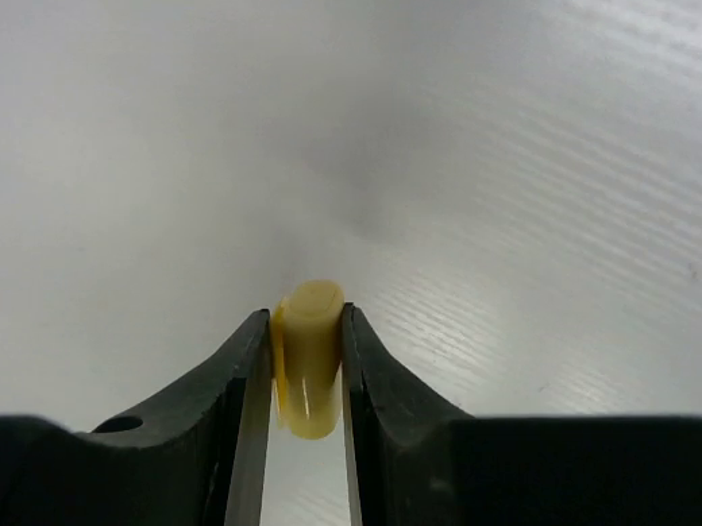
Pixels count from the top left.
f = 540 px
camera-nearest of the spot at pixel (101,271) and the short yellow stub at pixel (308,352) - The short yellow stub at pixel (308,352).
the spot at pixel (672,200) vs the spot at pixel (24,207) nearer camera - The spot at pixel (672,200).
true distance the spot at pixel (519,177) to the short yellow stub at pixel (308,352) - 11.4 cm.
depth of the spot at pixel (519,177) - 18.8 cm.
